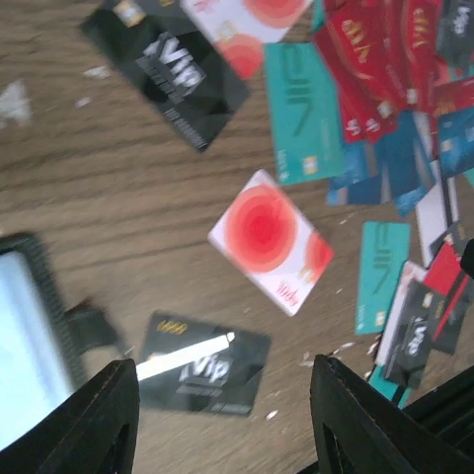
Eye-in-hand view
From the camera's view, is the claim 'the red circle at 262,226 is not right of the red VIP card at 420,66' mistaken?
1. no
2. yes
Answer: 1.
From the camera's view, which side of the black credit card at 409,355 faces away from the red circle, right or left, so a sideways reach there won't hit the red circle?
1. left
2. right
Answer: 2.
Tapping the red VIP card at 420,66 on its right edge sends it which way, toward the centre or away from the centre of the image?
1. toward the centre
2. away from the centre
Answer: 1.
